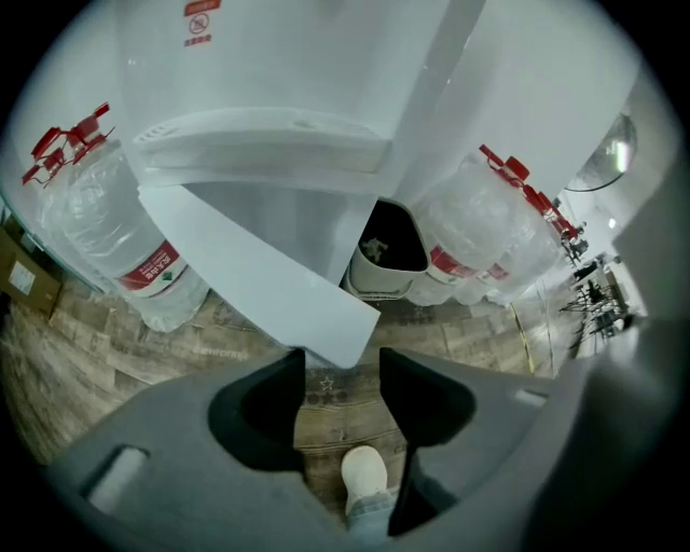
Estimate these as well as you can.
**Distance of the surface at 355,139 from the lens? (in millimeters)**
Close to 100 millimeters.

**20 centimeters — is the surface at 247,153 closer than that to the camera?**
yes

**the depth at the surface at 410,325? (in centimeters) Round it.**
Depth: 52 centimeters.

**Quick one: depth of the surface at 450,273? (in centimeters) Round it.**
It's roughly 41 centimeters from the lens.

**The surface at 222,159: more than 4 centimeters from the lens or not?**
yes

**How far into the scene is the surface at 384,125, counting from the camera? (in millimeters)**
Somewhere near 103 millimeters.

